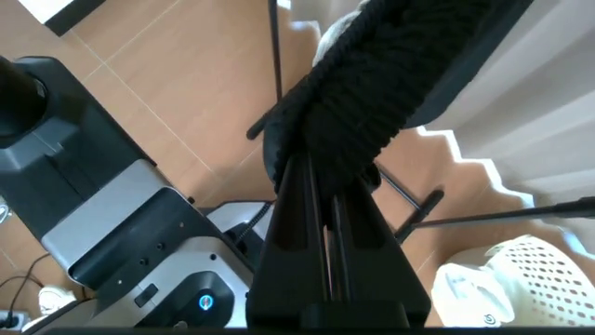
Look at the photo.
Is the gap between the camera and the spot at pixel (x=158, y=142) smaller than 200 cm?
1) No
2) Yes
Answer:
2)
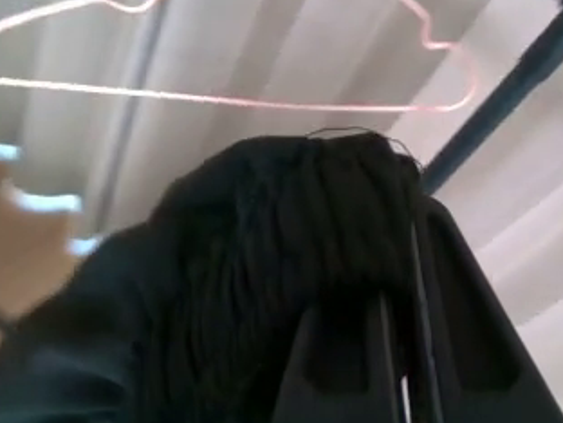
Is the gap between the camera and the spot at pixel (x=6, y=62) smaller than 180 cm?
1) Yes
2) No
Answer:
1)
